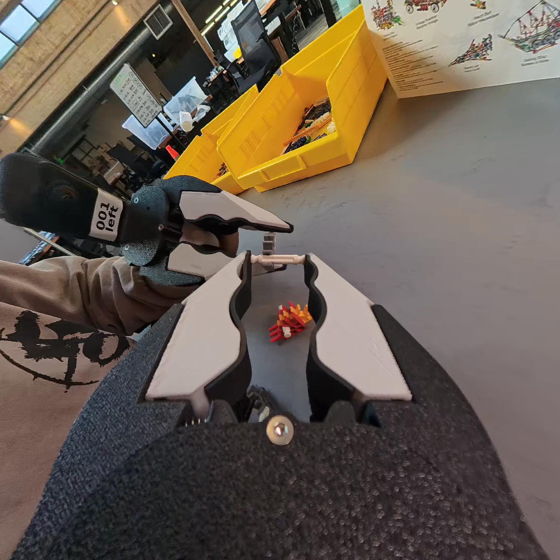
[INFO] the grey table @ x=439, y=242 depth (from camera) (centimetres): 18.8
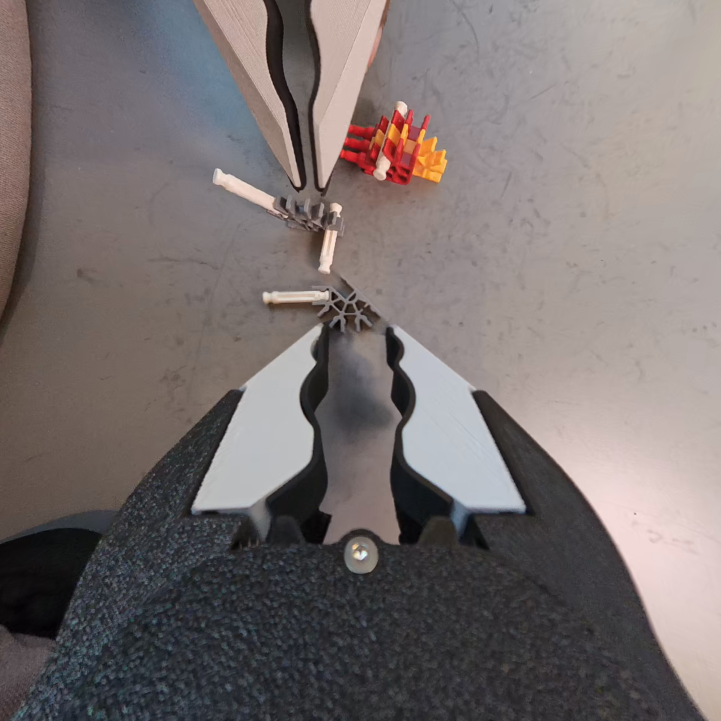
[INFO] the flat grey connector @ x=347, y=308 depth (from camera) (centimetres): 15.4
